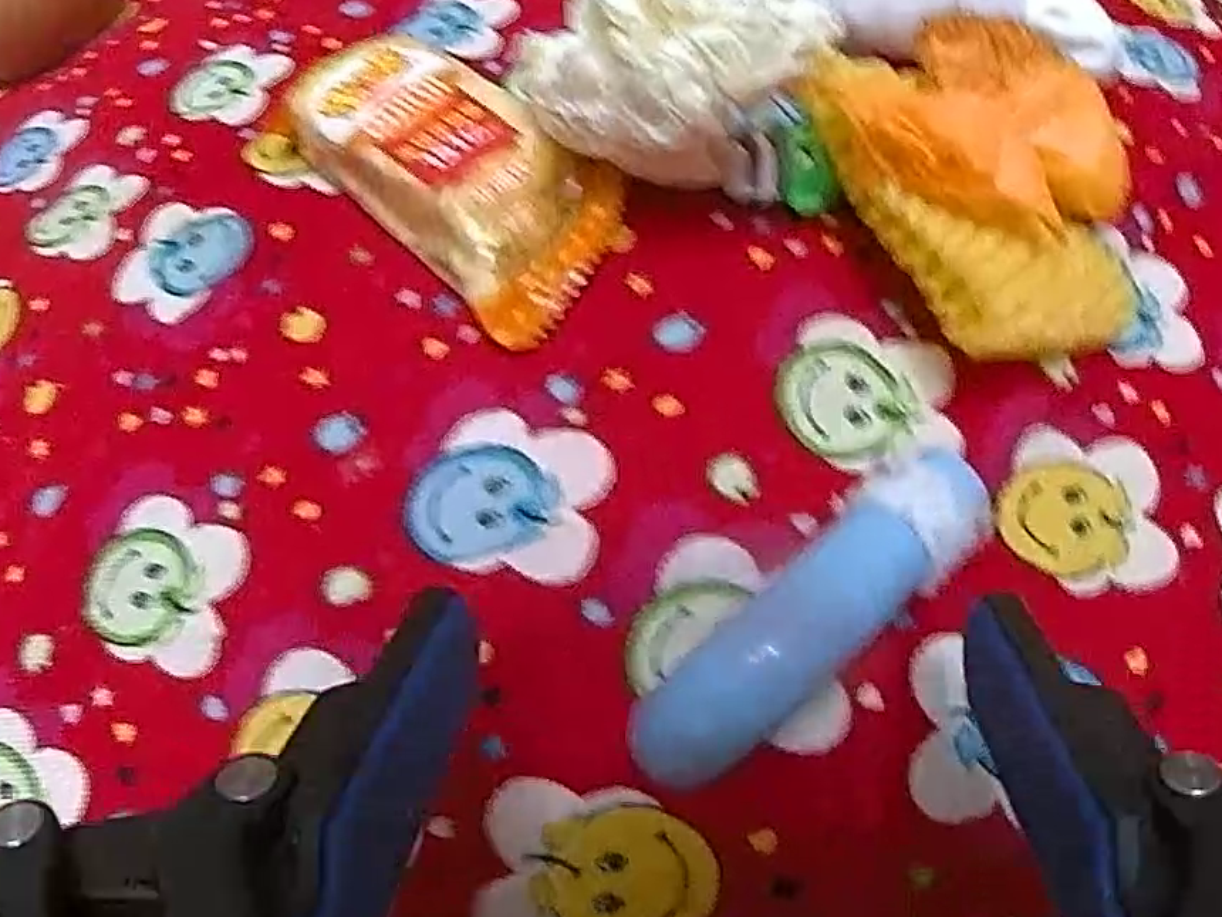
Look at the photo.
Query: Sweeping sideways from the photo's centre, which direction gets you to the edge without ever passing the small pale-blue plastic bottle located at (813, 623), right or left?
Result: left
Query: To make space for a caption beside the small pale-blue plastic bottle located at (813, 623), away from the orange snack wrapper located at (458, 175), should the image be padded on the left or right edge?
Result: right
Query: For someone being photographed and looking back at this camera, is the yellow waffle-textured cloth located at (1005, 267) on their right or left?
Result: left
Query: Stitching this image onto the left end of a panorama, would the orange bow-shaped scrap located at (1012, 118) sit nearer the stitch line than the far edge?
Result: yes
